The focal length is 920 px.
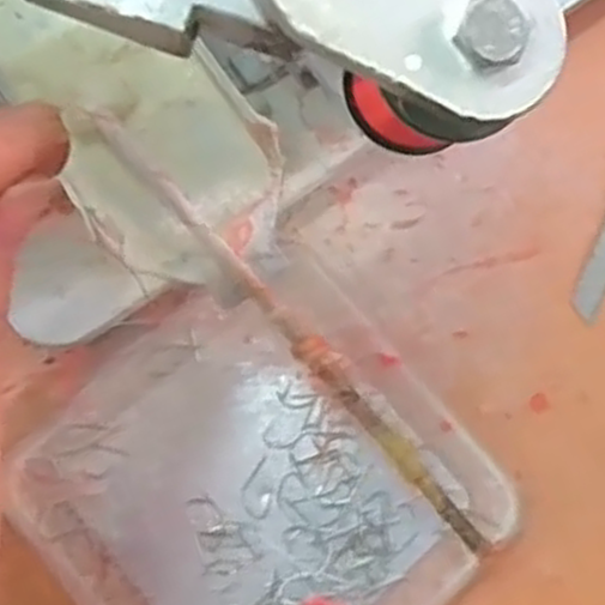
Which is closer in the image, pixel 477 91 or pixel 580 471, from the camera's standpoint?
pixel 477 91

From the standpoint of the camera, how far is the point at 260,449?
262 mm

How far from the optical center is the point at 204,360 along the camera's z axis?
0.267 m

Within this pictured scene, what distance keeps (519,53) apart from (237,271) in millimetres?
128

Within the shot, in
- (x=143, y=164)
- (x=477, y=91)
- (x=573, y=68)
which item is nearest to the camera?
(x=477, y=91)

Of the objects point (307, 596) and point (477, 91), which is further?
point (307, 596)

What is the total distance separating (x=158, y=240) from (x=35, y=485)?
0.076m

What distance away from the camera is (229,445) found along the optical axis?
0.862ft

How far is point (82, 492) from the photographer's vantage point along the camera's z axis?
0.262 metres

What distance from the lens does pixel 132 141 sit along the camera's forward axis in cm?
25.2

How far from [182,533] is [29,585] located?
0.041 m

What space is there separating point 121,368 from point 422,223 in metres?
0.097

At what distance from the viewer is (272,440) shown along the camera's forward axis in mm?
262

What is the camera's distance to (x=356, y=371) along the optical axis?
0.264 meters

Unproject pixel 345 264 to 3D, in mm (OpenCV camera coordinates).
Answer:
(13, -11, 270)

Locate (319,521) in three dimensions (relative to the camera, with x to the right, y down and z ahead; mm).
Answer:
(5, 60, 257)

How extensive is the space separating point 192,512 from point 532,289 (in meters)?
0.116

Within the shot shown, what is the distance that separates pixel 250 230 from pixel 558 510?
0.378 feet

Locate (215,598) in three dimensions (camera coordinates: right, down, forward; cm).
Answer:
(-2.3, 7.9, 25.3)

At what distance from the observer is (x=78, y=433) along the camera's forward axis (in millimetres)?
266

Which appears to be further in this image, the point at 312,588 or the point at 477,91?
the point at 312,588

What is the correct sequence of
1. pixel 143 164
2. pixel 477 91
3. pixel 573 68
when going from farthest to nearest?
1. pixel 573 68
2. pixel 143 164
3. pixel 477 91

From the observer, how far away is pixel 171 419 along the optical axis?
26.5 cm
